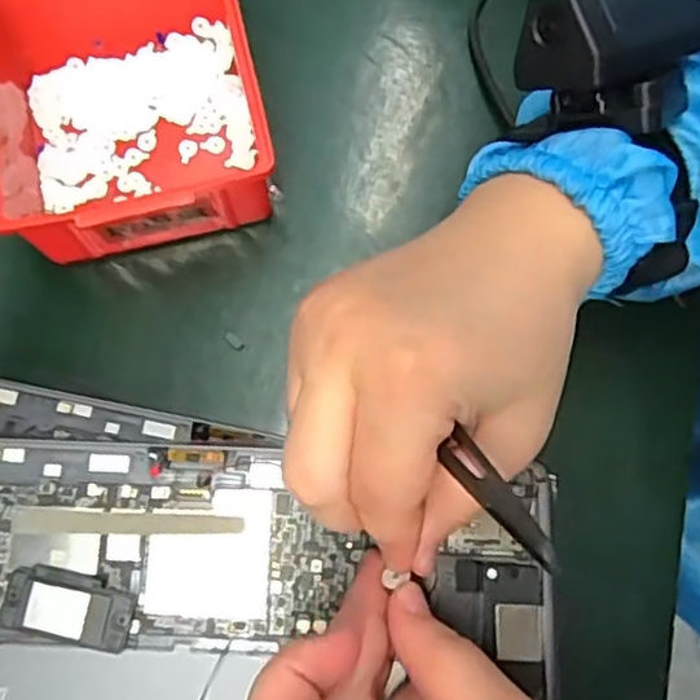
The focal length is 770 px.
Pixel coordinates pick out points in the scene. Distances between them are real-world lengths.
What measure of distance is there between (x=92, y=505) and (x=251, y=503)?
0.171 ft

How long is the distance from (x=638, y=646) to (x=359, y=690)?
16.7cm

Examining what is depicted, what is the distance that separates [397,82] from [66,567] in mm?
273

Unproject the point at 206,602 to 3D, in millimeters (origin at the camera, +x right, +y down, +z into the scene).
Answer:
(-46, 80, 250)

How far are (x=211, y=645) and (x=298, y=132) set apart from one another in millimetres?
239

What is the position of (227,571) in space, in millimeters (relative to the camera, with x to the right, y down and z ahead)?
(-40, 71, 251)

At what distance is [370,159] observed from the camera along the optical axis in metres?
0.378

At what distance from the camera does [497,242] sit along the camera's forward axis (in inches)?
9.06

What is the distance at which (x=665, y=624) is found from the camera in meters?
0.342

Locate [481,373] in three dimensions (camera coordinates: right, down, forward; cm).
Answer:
(3.4, 0.6, 20.2)

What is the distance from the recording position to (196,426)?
11.84 inches

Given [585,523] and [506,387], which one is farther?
[585,523]

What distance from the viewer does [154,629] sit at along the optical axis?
0.249 m

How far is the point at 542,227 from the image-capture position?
232 mm

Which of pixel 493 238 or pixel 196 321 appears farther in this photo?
pixel 196 321

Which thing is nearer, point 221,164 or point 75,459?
point 75,459

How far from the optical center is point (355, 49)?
38.8 centimetres

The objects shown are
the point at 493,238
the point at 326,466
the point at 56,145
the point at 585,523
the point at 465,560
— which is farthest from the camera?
the point at 56,145

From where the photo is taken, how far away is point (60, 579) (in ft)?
0.808

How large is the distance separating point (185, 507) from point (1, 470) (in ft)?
0.205

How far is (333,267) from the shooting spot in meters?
0.374

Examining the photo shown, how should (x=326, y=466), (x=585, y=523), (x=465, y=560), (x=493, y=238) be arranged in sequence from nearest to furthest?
(x=326, y=466)
(x=493, y=238)
(x=465, y=560)
(x=585, y=523)

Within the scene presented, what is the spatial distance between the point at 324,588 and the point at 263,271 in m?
0.167
